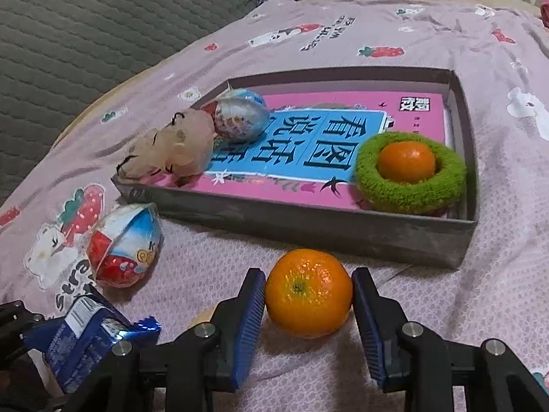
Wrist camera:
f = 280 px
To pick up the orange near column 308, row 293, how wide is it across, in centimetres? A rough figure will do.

4

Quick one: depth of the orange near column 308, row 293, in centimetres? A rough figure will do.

11

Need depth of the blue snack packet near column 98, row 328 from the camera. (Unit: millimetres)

93

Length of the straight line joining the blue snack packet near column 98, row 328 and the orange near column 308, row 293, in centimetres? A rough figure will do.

10

